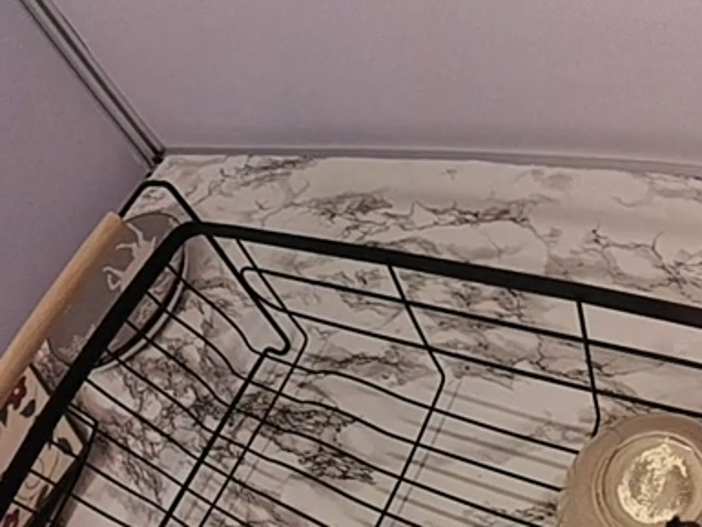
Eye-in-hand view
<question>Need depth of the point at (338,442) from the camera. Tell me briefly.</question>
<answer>The distance from the camera to the point at (338,442) is 18.5 inches.</answer>
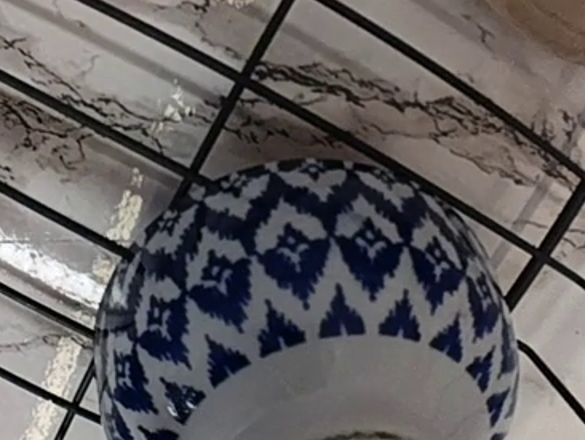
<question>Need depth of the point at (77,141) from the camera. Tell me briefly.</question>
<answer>The distance from the camera to the point at (77,141) is 5.8 inches.</answer>
